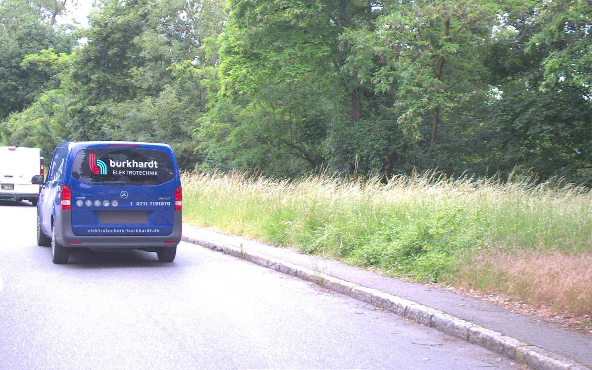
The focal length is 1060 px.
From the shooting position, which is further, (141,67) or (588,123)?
(141,67)

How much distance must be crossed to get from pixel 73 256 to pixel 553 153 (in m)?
21.8

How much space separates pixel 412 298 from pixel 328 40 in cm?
2086

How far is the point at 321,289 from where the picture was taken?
44.0ft

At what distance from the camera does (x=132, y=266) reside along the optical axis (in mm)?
16010

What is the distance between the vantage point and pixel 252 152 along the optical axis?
35876 millimetres

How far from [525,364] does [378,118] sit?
79.6ft

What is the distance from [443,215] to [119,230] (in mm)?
4714

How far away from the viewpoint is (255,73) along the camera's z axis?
101 feet

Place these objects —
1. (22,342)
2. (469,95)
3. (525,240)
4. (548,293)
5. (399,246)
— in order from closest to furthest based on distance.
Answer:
(22,342), (548,293), (525,240), (399,246), (469,95)

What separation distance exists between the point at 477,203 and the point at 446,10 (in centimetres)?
1441

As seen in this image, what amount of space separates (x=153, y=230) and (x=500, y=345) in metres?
7.52

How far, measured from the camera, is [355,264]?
15732 millimetres

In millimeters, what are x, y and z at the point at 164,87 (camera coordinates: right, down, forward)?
(-5410, -3914, 44247)

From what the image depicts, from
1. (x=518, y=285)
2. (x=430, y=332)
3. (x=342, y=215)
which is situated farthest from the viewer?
(x=342, y=215)

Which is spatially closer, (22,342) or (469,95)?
(22,342)

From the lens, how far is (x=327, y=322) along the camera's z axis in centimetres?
1066

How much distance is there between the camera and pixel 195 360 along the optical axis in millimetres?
8505

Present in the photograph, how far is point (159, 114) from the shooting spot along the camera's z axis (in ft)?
138

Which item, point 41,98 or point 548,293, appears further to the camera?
point 41,98

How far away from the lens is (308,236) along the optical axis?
17978mm

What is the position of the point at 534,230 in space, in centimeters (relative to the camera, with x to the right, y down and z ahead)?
(334, 68, 1467)

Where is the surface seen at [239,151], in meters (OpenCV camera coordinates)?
(-1.95, -1.07, 37.91)
